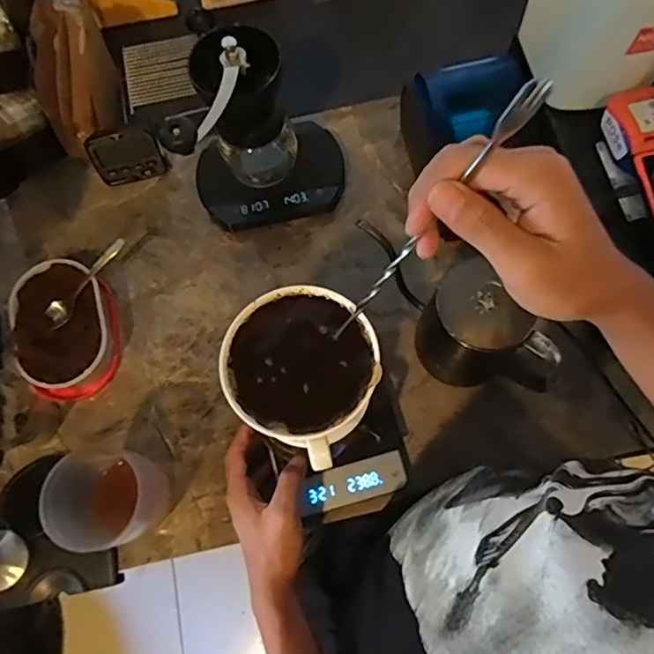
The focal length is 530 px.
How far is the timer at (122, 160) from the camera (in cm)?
65.3
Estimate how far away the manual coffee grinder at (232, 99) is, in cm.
54.7
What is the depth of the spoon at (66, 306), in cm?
59.7
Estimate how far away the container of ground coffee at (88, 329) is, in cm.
59.1
